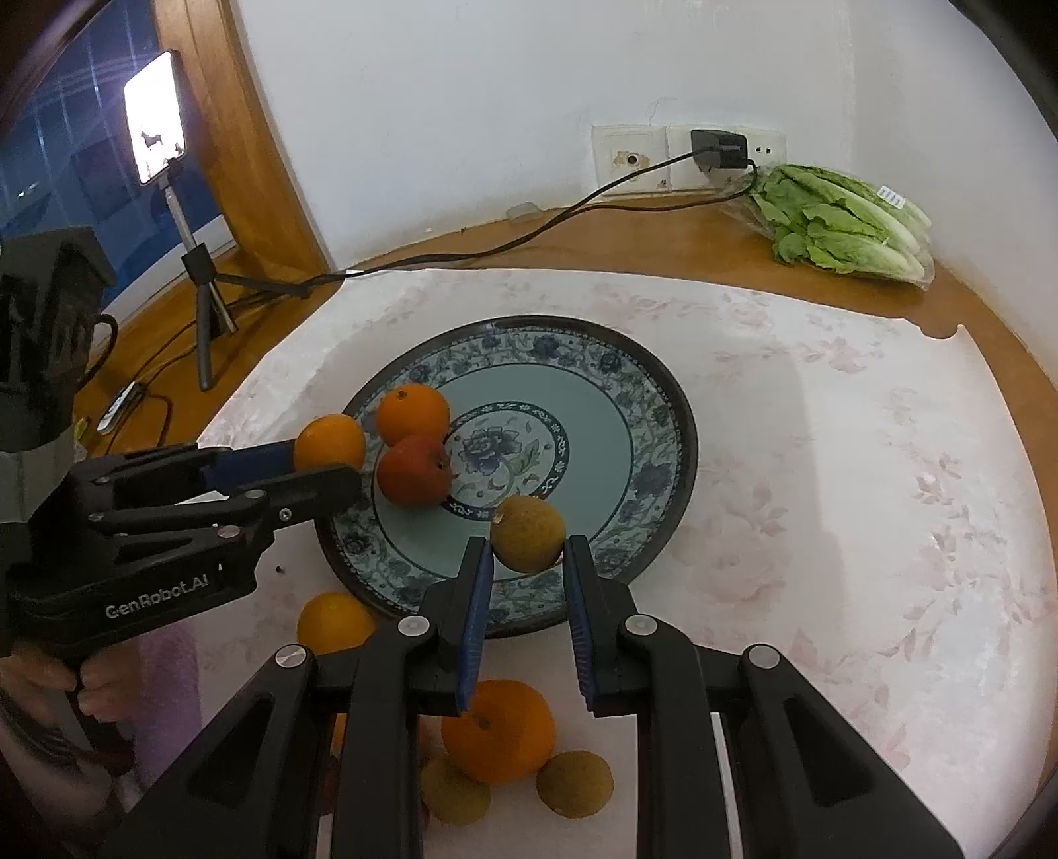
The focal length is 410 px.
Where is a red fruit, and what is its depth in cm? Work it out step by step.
Location: (415, 470)
Edge pixels: (414, 435), (414, 508)
Size in pixels = 508 - 435 = 73 px
Real size: about 3.0 cm
Distance from the camera = focal length * real size / size in pixels = 410 * 3.0 / 73 = 16.8 cm
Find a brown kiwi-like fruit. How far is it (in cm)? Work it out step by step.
Location: (529, 534)
Edge pixels: (514, 572), (539, 499)
Size in pixels = sqrt((539 - 514)^2 + (572 - 499)^2) = 77 px
Real size: about 2.3 cm
Distance from the camera = focal length * real size / size in pixels = 410 * 2.3 / 77 = 12.2 cm
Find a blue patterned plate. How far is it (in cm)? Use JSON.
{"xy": [635, 371], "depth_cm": 19.5}
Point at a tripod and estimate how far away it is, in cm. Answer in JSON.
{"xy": [200, 265], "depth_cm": 29.6}
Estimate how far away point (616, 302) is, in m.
0.266
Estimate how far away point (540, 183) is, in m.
0.392
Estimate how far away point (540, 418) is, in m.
0.198
